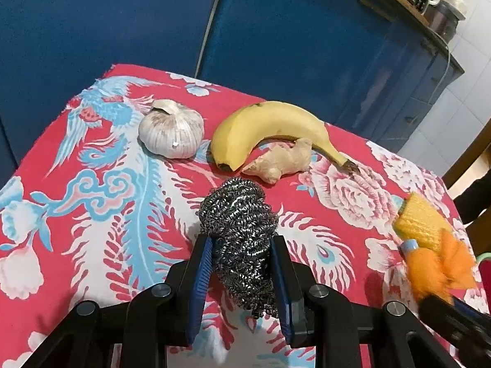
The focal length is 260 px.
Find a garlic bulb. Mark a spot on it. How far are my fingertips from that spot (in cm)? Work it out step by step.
Where the fingertips would meet: pixel (242, 242), depth: about 13.1 cm
Garlic bulb: pixel (171, 134), depth: about 18.4 cm
Ahead = object depth - fingertip depth = 18.4 - 13.1 = 5.3 cm
Right of the fingertips: about -5.3 cm
Down from the fingertips: about -6.6 cm
Distance = sqrt(ahead^2 + right^2 + down^2) = sqrt(5.3^2 + (-5.3)^2 + (-6.6)^2) = 10.0 cm
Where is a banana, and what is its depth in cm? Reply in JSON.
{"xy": [269, 127], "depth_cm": 23.9}
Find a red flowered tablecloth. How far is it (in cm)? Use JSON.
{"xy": [55, 224], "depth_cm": 13.3}
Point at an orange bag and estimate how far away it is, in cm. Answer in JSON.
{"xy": [438, 270], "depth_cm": 12.4}
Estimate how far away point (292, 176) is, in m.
0.237
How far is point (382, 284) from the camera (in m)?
0.180
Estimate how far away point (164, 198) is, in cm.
17.7
